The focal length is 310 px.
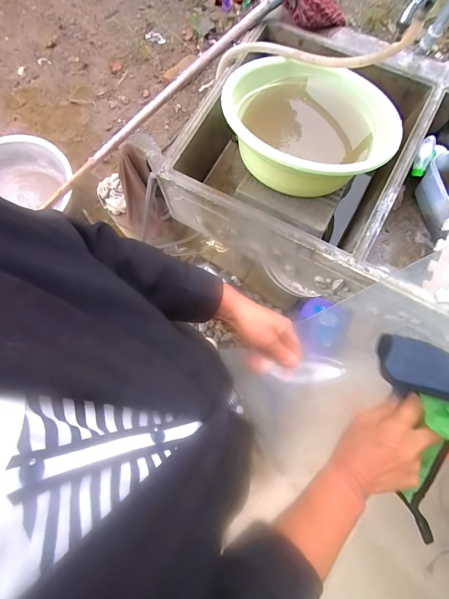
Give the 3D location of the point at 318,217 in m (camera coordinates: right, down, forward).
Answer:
(0.208, -0.181, 0.685)

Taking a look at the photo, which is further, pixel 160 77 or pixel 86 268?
pixel 160 77

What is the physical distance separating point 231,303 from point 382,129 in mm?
557

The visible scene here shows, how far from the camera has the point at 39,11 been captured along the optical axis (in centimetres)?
191.1

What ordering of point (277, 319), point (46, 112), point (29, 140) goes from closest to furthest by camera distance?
point (277, 319) < point (29, 140) < point (46, 112)

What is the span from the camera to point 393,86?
808 mm

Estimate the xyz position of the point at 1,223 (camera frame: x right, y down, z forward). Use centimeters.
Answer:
(-15.1, -5.2, 20.9)

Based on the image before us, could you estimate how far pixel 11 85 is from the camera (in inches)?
68.57

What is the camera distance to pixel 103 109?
175.1cm

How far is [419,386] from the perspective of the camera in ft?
1.07

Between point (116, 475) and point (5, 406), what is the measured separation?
0.08 m

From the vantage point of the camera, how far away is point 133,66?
71.83 inches

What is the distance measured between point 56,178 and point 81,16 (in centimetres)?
130.0

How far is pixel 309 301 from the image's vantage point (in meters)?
1.36

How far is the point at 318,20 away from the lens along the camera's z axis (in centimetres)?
78.3

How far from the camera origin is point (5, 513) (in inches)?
5.48

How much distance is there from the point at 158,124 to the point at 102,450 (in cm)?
188.4

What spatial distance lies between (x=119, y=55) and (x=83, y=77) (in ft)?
0.86

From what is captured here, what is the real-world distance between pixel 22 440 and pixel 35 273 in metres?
0.10

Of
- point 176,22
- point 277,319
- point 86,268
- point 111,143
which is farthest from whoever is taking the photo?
point 176,22

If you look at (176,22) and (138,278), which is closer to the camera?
(138,278)

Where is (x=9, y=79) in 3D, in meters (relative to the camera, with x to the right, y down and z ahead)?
(-1.227, -1.255, 1.757)

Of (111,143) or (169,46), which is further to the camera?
(169,46)
